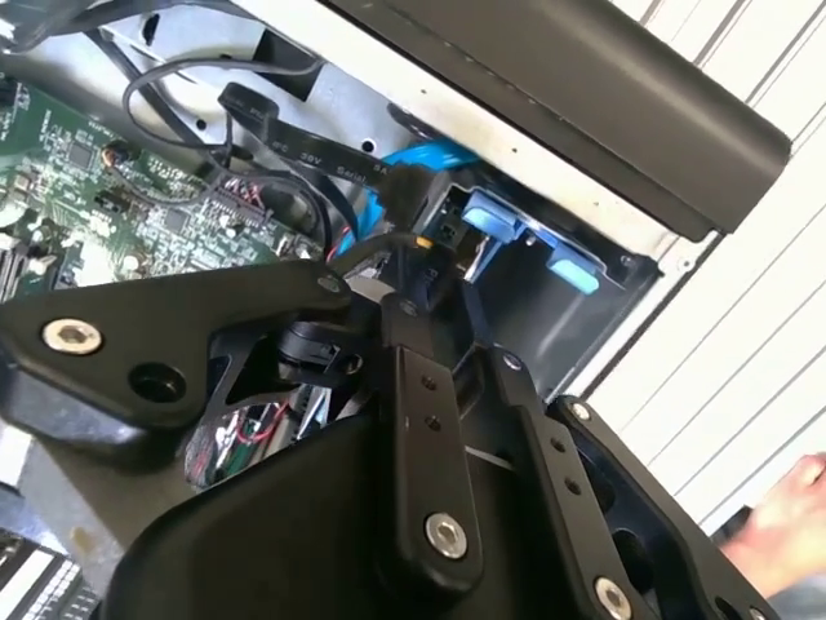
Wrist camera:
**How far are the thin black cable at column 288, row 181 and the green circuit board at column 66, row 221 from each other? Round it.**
0.14 m

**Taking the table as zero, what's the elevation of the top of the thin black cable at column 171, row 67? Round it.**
0.10 m

